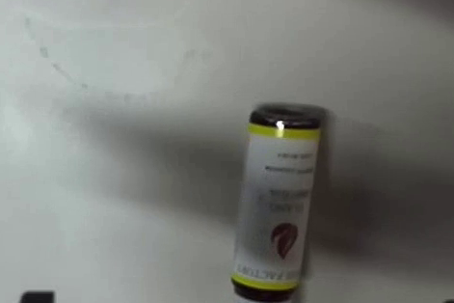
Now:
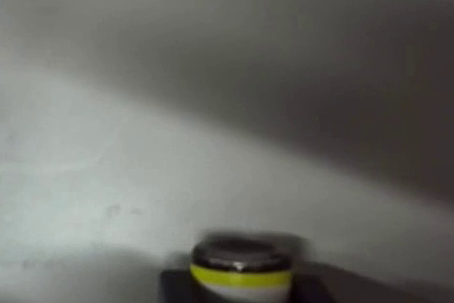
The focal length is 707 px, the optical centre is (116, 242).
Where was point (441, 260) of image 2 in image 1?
[433, 88]
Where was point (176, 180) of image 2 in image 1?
[237, 31]
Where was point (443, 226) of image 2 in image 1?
[435, 62]
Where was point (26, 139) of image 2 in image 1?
[126, 2]
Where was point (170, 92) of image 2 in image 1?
out of view
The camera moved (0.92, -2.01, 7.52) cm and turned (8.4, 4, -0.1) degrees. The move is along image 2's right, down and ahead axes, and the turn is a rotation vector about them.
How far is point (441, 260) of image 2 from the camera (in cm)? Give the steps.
Match in image 1: (433, 88)
Lens distortion: small
Without the rotation = (433, 88) rotated by (-8.4, -4, 0.1) degrees = (370, 197)
Disparity in x = 370 - 441 = -71 px
Pixels from centre = 370 - 116 = 254 px
Depth = (focal length × move right - pixels from centre × move ahead) / disparity = (707 × 0.92 - 254 × 7.52) / (-71) = (650.44 - 1910.08) / (-71) = -1259.64 / (-71) = 17.7 cm
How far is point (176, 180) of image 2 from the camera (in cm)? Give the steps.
Match in image 1: (237, 31)
Lens distortion: small
Without the rotation = (237, 31) rotated by (-8.4, -4, 0.1) degrees = (184, 141)
Disparity in y = 141 - 180 = -39 px
Pixels from centre = 141 - 242 = -101 px
Depth = (focal length × move down - pixels from centre × move ahead) / disparity = (707 × (-2.01) - (-101) × 7.52) / (-39) = (-1421.07 - (-759.52)) / (-39) = -661.55 / (-39) = 17.0 cm
